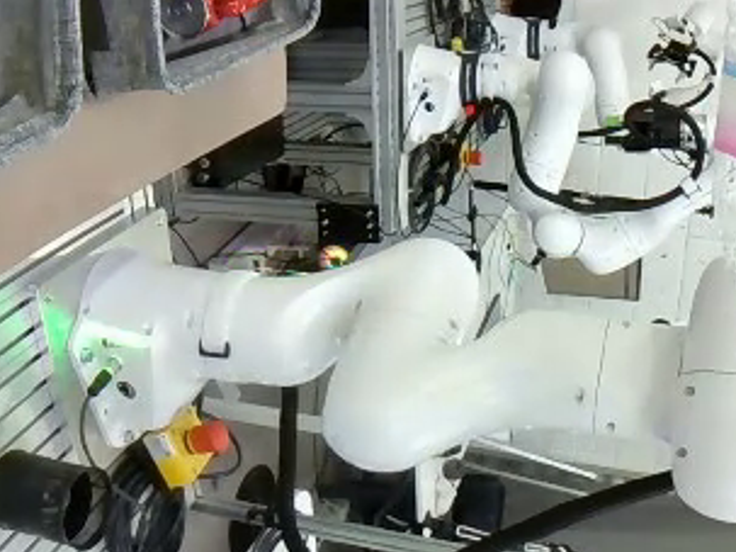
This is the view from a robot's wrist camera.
Which is further into the scene, the spot at (511, 278) or the spot at (436, 222)? -> the spot at (511, 278)
For this image, determine the depth of the spot at (59, 407). I need it in inches. Roughly is fine. -> ~35 in
In this image, is the spot at (450, 312) over 50 in away from the camera? -> no
Checking: how far is the spot at (341, 283) from my camera right now (inches)? Roughly is fine. -> ~34 in
what's the real distance the spot at (59, 407) to the spot at (214, 20)
I need it in inches. Roughly is fine. -> ~17 in
Find the distance between the spot at (436, 222) and the spot at (360, 341). I need it in inches. Roughly is fine. -> ~59 in
So is the spot at (360, 341) further from the camera than 20 in, would you say? -> yes
